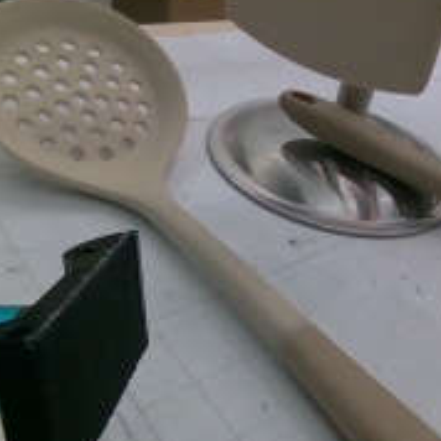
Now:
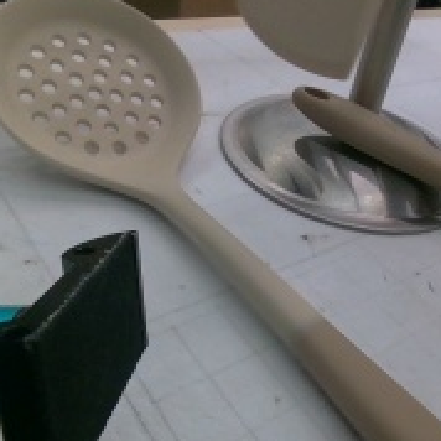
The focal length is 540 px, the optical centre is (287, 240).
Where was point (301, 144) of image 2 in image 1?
[288, 149]
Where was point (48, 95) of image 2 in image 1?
[32, 101]
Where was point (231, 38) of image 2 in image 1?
[219, 42]
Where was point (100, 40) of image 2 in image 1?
[85, 46]
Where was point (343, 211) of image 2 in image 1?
[331, 215]
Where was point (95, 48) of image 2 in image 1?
[80, 53]
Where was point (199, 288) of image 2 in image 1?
[186, 294]
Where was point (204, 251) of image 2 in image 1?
[190, 257]
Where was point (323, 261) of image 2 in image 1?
[310, 265]
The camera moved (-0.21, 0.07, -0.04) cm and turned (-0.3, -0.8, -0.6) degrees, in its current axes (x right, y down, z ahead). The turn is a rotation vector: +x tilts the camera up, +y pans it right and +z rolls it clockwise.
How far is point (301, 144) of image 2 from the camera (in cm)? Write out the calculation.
Same point in image 1: (288, 149)
Lens distortion: small
Without the rotation = (288, 149) rotated by (0.3, 0.8, 0.6) degrees = (297, 146)
Shift in x = 297 - 301 = -4 px, too small to triangulate
Depth by eye ≈ 30.2 cm
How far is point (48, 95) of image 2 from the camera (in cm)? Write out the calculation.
Same point in image 1: (32, 101)
Lens distortion: small
Without the rotation = (32, 101) rotated by (0.3, 0.8, 0.6) degrees = (42, 96)
Shift in x = 42 - 48 = -6 px, too small to triangulate
Depth by eye ≈ 25.0 cm
